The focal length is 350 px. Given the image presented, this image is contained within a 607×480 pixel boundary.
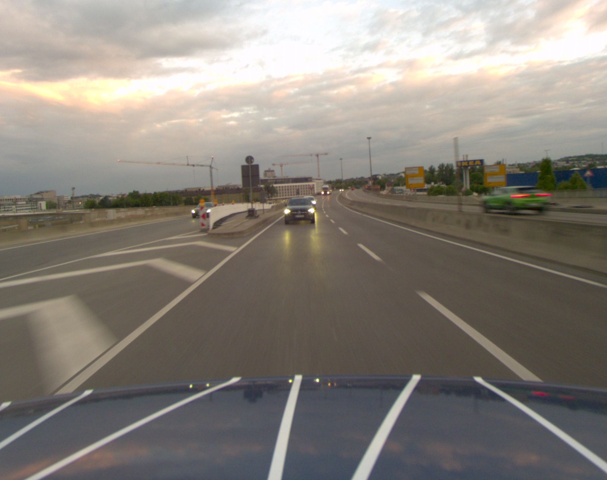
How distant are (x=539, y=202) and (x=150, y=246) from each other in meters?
17.1

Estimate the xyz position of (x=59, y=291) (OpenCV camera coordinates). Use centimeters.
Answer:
(-485, 100, 704)

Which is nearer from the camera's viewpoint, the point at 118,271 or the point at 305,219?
the point at 118,271

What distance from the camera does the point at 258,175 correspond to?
23625mm

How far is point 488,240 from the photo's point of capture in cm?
1116

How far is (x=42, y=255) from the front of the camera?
476 inches

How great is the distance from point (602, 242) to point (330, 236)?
1046 cm

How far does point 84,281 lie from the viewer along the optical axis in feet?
25.6

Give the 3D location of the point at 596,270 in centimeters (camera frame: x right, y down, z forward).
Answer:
(570, 56, 699)

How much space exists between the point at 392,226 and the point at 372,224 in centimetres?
209

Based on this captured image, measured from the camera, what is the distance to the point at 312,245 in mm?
13459

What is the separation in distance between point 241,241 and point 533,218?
1370 centimetres

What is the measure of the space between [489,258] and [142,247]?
457 inches

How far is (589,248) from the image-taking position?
726cm

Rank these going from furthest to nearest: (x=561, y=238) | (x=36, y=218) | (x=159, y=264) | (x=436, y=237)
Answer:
(x=36, y=218), (x=436, y=237), (x=159, y=264), (x=561, y=238)

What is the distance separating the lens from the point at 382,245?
12.6m

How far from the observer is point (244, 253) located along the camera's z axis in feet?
36.5

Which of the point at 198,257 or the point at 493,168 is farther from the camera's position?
the point at 493,168

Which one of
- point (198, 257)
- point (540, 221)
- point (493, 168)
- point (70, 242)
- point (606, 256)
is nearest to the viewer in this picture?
point (606, 256)

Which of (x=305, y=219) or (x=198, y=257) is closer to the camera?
(x=198, y=257)

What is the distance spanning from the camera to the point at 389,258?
33.1 ft

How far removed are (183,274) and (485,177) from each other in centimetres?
5859

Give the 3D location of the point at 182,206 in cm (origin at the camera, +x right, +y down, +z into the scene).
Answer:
(-1562, -442, 4455)
